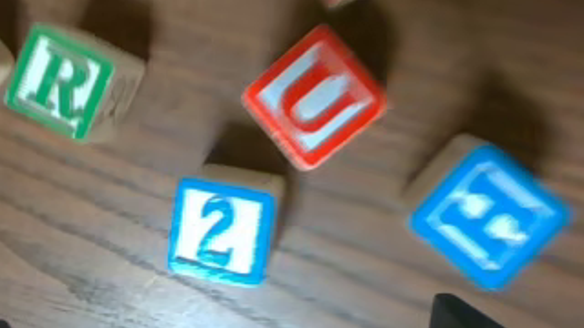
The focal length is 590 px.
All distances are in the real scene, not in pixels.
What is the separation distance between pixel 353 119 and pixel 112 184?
0.302 feet

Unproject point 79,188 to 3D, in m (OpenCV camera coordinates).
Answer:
(-0.077, 0.009, 0.208)

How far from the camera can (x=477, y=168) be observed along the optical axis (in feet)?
0.546

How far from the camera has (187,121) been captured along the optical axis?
0.201m

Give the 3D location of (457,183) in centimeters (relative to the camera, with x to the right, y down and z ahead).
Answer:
(4.3, 0.5, 16.7)

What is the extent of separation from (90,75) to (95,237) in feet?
0.221

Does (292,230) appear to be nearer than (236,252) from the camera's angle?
No

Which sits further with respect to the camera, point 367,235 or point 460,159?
point 367,235

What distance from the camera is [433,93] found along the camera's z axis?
0.194 meters

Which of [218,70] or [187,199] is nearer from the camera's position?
[187,199]

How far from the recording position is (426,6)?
190mm

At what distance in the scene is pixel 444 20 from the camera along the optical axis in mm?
191

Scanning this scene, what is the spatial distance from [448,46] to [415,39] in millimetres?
10

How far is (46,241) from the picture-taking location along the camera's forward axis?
0.212 m

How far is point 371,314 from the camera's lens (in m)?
0.206

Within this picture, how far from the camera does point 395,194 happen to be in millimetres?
200

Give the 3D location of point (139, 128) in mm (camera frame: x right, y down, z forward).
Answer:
(-54, -12, 203)

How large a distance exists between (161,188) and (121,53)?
4.9cm

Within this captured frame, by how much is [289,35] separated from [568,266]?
11.4cm

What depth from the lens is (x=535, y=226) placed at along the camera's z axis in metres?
0.167

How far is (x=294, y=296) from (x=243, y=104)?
0.068m
